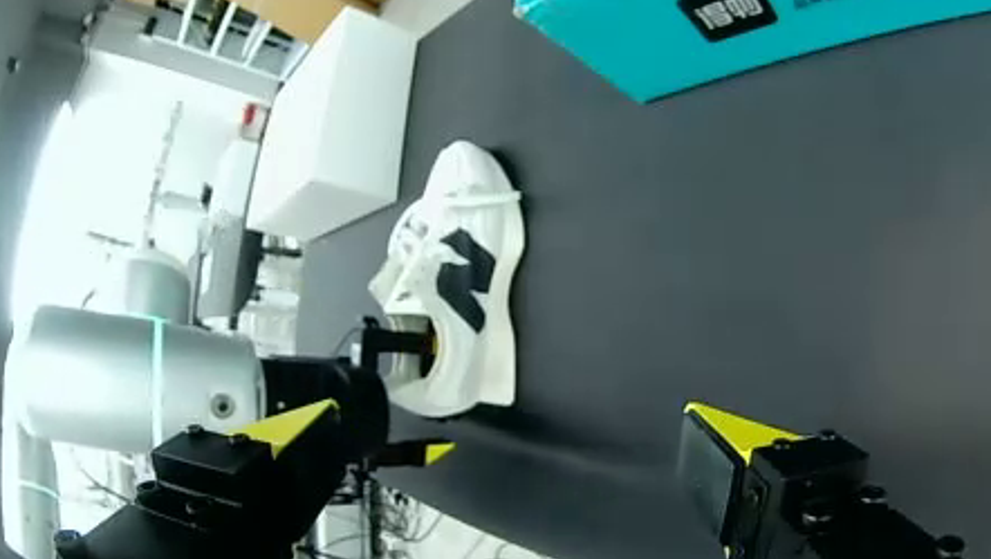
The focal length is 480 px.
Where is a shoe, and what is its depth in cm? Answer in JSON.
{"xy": [458, 241], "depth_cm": 45.1}
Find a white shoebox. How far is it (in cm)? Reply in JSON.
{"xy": [328, 162], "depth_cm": 60.8}
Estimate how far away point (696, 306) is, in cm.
33.2
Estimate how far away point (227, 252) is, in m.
1.75
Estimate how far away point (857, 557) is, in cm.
4.1
